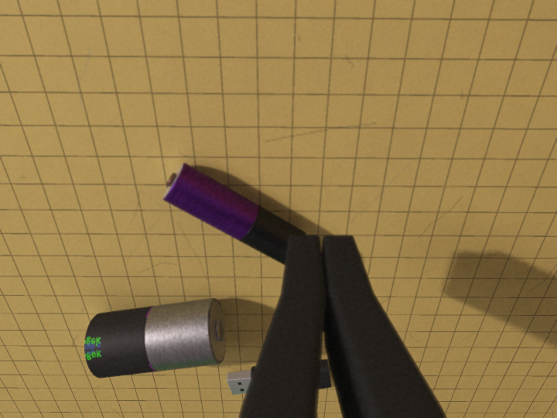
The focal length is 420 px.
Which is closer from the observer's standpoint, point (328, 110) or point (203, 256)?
point (328, 110)

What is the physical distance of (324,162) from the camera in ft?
0.469

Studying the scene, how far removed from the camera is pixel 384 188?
5.86 inches

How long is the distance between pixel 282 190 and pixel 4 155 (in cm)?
9.5

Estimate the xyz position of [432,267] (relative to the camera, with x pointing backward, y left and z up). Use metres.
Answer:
(-0.169, -0.062, -0.023)

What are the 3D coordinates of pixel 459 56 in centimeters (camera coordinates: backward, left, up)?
(-12.4, -5.3, 4.5)

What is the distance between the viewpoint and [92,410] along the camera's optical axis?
0.225 metres

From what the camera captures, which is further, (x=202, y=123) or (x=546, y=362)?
(x=546, y=362)

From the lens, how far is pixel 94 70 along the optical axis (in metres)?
0.126

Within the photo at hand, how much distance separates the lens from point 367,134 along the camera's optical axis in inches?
5.41

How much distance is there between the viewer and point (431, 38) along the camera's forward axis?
0.121 metres

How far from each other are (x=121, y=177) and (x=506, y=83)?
0.420 ft

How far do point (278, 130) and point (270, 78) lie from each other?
0.017m

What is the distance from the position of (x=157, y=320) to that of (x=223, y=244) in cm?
3.9

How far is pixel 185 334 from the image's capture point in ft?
0.521

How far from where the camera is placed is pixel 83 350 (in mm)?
197
